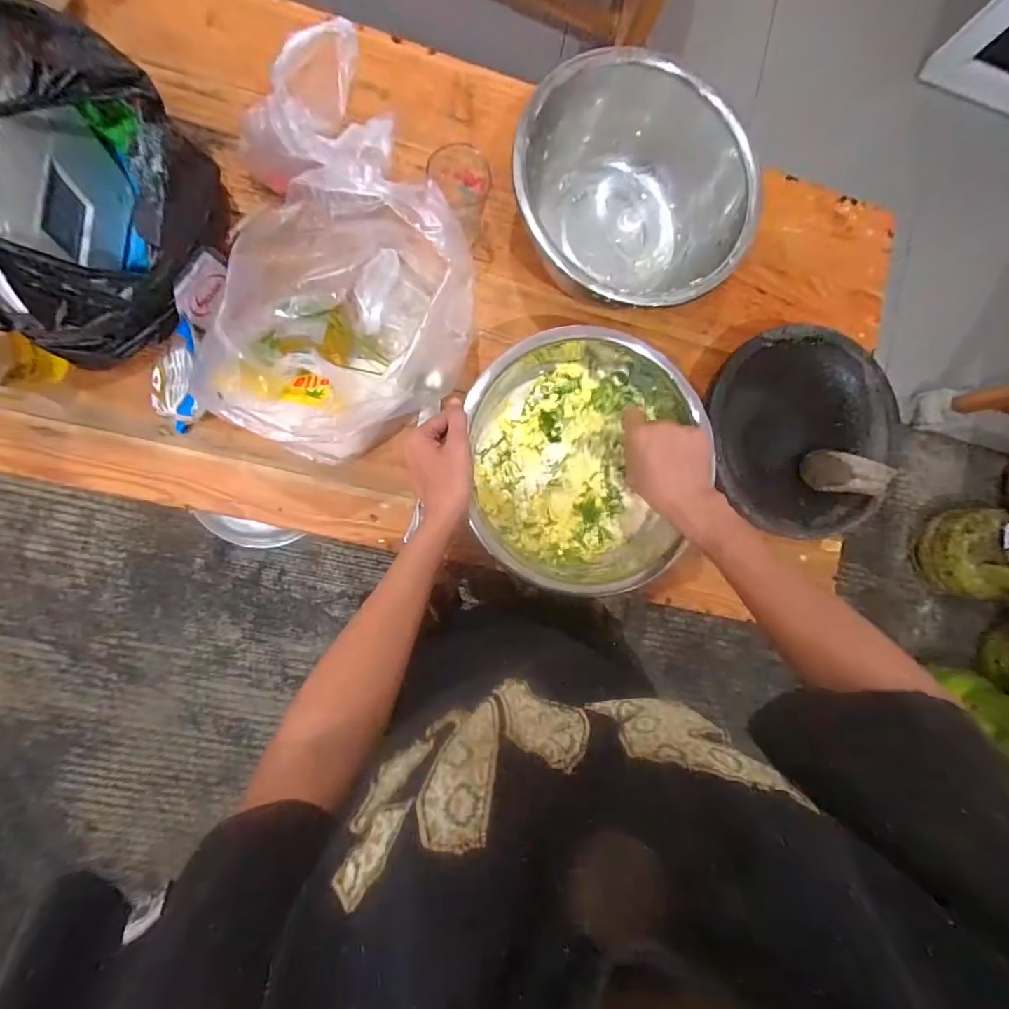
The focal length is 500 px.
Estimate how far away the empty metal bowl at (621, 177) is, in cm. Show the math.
Edge pixels: (636, 47), (636, 308)
Actual span ≈ 29.4 cm
Span in the image = 308 - 47 = 261 px
Depth = focal length * actual span / span in the image = 500 * 29.4 / 261 = 56.3 cm
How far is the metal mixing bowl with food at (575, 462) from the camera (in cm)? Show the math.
Edge pixels: (588, 326), (588, 597)
Actual span ≈ 29.5 cm
Span in the image = 597 - 326 = 271 px
Depth = focal length * actual span / span in the image = 500 * 29.5 / 271 = 54.4 cm
